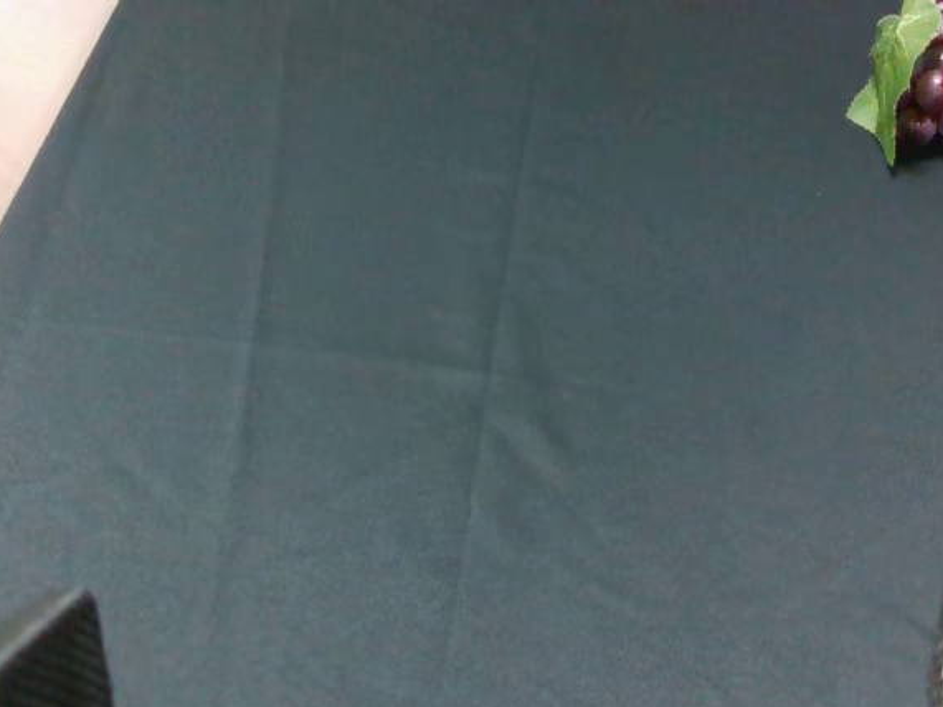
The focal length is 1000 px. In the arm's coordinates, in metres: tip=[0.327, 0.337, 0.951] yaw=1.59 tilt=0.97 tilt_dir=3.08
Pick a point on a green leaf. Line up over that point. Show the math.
Green leaf: pixel (905, 33)
Spot straight below the gripper: below the image
Offset right in the image ≈ 0.216 m
Offset up in the image ≈ 0.348 m
Image right, in the arm's axes = (cos(yaw), sin(yaw)) = (cos(1.59), sin(1.59)) = (-0.019, 1.000)
Image up, in the arm's axes = (-sin(yaw), cos(yaw)) = (-1.000, -0.019)
Move = offset right · image right + offset up · image up = 0.216 · (-0.019, 1.000) + 0.348 · (-1.000, -0.019) = (-0.352, 0.209) m
Goal = tip + move = (0.327, 0.337) + (-0.352, 0.209) = (-0.025, 0.546) m
Length of the move = √((-0.352)² + 0.209²) = 0.409 m
Lined up before the move (within 0.02 m)? 0.409 ≥ 0.02, so no
